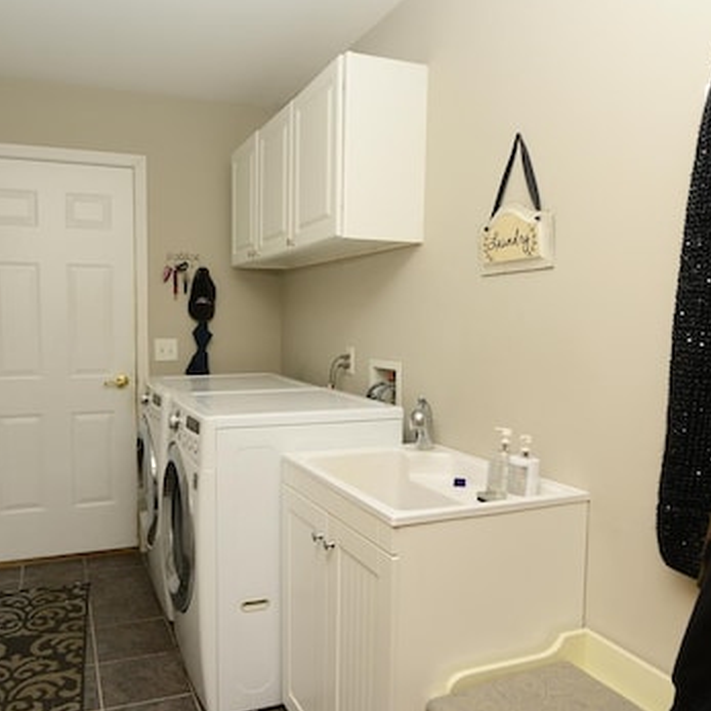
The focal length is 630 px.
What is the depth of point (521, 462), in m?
1.623
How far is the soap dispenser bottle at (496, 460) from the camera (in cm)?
166.7
